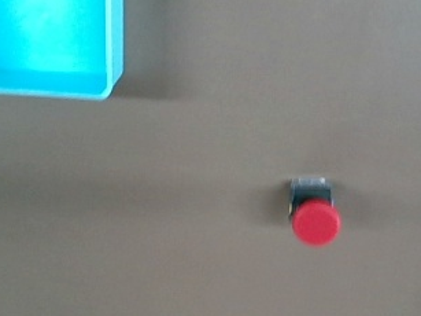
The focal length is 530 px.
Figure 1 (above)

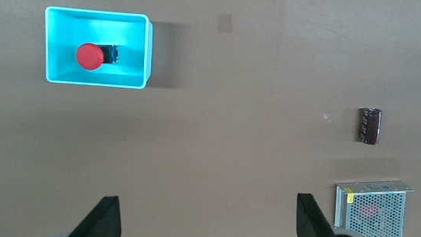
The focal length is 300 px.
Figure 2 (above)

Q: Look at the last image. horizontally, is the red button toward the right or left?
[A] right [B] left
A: [B]
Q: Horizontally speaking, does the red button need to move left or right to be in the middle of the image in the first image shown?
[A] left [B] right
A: [A]
